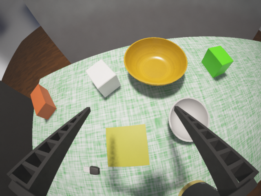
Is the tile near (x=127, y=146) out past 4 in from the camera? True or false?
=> true
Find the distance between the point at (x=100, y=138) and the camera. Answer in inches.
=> The camera is 8.2 in from the point at (x=100, y=138).
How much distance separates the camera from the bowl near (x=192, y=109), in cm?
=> It's 19.6 cm away.
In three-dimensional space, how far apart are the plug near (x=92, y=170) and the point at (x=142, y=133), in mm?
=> Approximately 124 mm.
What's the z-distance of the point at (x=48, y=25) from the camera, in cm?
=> About 33.5 cm.
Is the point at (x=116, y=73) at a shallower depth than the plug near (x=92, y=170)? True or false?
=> false
